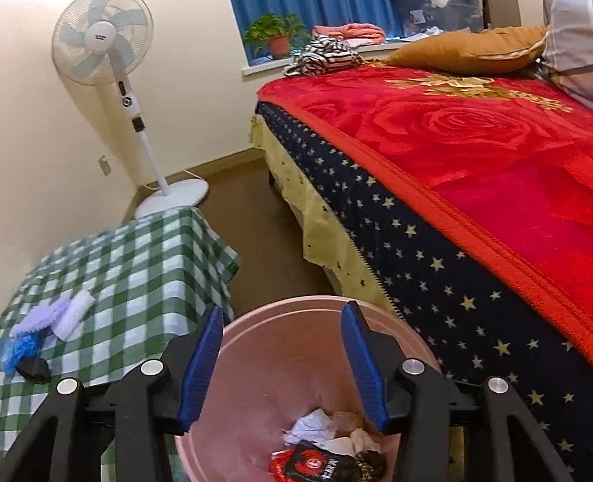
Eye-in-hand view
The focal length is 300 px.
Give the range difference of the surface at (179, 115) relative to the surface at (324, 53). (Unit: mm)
Approx. 582 millimetres.
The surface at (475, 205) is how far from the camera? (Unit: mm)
Approx. 195 millimetres.
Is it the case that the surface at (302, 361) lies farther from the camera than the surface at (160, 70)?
No.
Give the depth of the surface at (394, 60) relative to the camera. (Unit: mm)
Approx. 783 millimetres.
